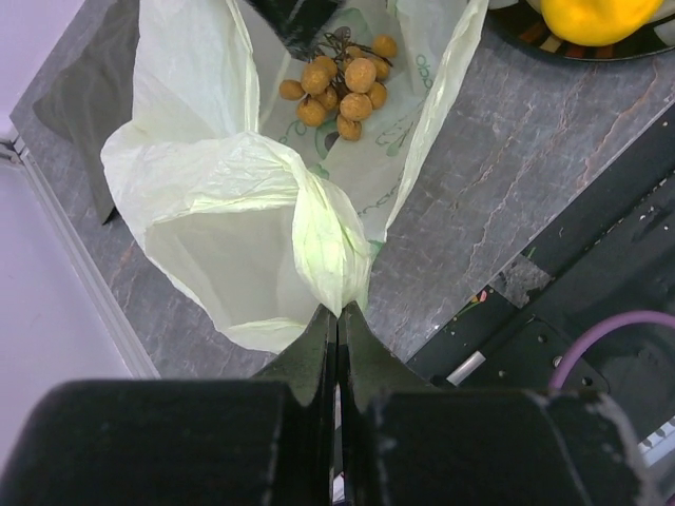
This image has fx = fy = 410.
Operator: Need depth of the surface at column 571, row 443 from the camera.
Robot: 3.1 centimeters
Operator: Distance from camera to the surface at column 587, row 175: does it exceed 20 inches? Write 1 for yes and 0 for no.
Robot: 0
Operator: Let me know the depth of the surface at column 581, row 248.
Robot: 32.2 centimeters
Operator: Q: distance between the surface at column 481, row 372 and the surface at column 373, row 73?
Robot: 26.3 centimeters
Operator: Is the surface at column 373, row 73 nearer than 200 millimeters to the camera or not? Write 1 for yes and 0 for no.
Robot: 0
